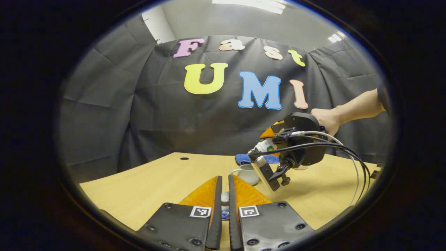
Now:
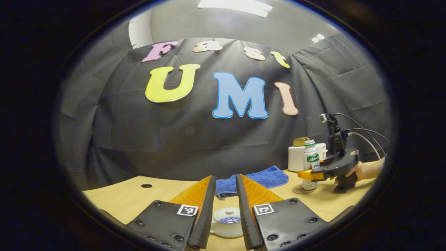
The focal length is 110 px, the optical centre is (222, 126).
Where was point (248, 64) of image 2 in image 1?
[267, 63]
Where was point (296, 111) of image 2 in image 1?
[306, 106]
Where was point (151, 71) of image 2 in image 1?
[186, 67]
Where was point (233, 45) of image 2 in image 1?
[254, 44]
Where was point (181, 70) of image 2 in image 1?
[212, 68]
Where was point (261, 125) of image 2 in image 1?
[275, 114]
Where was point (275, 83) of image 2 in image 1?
[290, 81]
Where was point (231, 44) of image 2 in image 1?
[252, 43]
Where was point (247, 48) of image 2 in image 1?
[266, 47]
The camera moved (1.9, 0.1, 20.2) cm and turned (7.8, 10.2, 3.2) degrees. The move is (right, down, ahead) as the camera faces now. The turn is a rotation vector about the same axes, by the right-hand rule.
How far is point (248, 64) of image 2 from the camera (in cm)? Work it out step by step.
Same point in image 1: (267, 63)
Lens distortion: too large to triangulate
Depth by eye: about 71.0 cm
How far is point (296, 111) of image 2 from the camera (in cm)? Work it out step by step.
Same point in image 1: (306, 106)
Lens distortion: too large to triangulate
Depth by eye: about 71.6 cm
